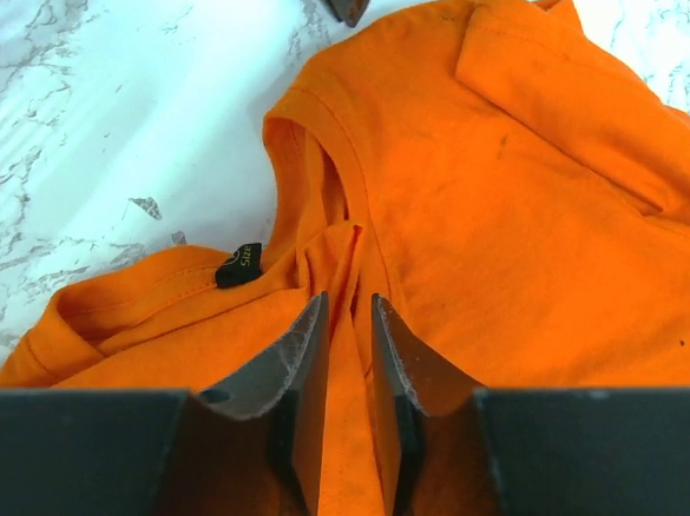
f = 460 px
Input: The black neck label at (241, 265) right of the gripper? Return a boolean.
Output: False
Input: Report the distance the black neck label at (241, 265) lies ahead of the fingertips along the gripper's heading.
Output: That'd be 25 millimetres.
